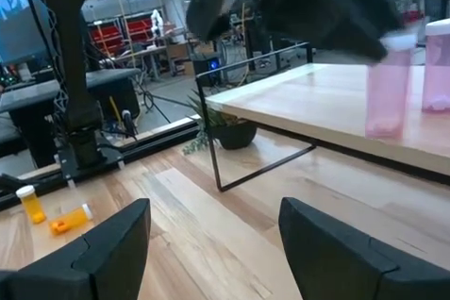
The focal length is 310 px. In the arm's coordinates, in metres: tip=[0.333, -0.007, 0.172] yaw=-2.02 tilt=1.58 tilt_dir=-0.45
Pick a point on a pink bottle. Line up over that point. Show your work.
Pink bottle: at (449, 33)
Spot straight below the gripper: below the image
Offset right in the image ≈ 0.174 m
Offset up in the image ≈ 0.122 m
Image right, in the arm's axes = (cos(yaw), sin(yaw)) = (cos(-2.02), sin(-2.02)) = (-0.434, -0.901)
Image up, in the arm's axes = (-sin(yaw), cos(yaw)) = (0.901, -0.434)
Move = offset right × image right + offset up × image up = 0.174 × (-0.434, -0.901) + 0.122 × (0.901, -0.434) = (0.034, -0.210) m
New position = tip + move = (0.333, -0.007) + (0.034, -0.210) = (0.367, -0.217) m
Distance to move = √(0.034² + (-0.210)²) = 0.213 m
Lined up before moving (within 0.02 m)? 0.213 ≥ 0.02, so no
